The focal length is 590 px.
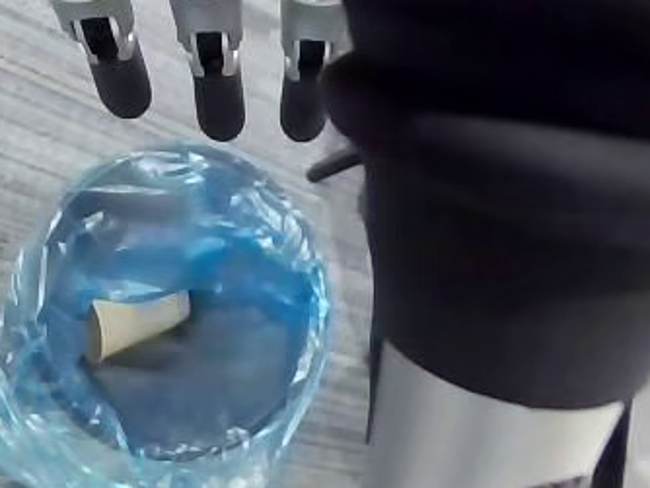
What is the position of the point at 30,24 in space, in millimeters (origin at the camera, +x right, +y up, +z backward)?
(-303, 226, -594)

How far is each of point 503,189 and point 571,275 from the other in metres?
0.011

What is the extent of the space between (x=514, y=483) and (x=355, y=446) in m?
0.737

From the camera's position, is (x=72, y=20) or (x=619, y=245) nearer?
(x=619, y=245)

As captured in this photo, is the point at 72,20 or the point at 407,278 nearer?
the point at 407,278

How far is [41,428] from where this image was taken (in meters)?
0.350

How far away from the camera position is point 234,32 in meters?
0.156

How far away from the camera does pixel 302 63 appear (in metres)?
0.142

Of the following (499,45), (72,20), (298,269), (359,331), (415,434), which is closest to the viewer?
(499,45)

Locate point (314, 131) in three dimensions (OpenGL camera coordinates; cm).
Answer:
(-0.3, 3.2, -16.6)

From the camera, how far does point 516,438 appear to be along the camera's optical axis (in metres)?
0.065

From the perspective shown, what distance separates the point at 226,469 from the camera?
1.361 feet

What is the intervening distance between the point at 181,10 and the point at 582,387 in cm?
12.8

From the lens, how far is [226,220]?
44.9 cm

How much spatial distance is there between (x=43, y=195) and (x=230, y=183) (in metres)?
0.262

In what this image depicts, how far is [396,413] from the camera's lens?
0.229ft

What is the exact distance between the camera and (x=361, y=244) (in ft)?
2.639

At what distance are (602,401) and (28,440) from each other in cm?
35.4

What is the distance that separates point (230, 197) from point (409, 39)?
0.402 meters

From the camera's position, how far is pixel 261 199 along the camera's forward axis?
455 millimetres

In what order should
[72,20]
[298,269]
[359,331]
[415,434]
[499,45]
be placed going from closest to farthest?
[499,45] < [415,434] < [72,20] < [298,269] < [359,331]

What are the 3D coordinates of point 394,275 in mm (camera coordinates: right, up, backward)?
(7, -3, -63)
